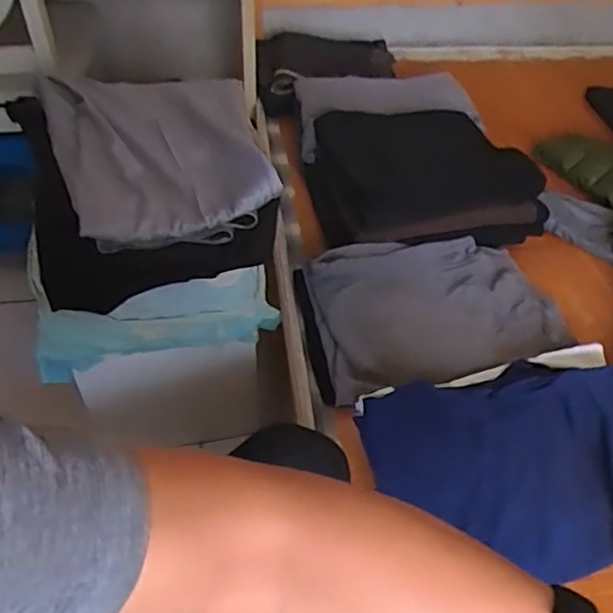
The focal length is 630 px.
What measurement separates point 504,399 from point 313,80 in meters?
0.880

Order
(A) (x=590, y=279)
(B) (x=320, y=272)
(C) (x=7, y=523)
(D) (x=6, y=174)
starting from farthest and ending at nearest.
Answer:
(D) (x=6, y=174)
(A) (x=590, y=279)
(B) (x=320, y=272)
(C) (x=7, y=523)

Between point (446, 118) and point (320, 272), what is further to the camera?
point (446, 118)

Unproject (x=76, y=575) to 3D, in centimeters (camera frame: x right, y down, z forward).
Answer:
(-9.4, 11.0, 25.9)

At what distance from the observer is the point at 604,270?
1.088m

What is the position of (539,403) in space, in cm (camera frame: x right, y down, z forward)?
(28.0, 11.7, 75.9)

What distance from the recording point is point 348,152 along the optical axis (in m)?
1.145

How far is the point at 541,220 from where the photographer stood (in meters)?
1.051

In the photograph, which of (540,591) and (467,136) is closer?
(540,591)

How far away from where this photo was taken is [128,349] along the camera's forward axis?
0.935m

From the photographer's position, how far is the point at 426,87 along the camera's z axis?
137.9 cm

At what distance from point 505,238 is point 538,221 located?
0.191 ft

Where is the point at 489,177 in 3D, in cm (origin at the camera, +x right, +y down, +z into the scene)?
(34.2, -24.1, 118.1)

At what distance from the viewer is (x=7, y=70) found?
44.65 inches

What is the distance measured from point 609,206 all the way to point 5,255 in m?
1.255

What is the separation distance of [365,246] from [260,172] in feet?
0.828

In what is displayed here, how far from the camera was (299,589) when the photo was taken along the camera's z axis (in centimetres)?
31.7

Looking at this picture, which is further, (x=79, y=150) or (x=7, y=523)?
(x=79, y=150)

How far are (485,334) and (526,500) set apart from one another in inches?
10.49

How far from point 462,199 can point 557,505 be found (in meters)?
0.664

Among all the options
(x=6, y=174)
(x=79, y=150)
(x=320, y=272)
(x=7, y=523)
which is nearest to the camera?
(x=7, y=523)

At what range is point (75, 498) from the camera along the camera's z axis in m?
0.263

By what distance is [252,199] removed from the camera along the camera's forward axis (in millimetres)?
761
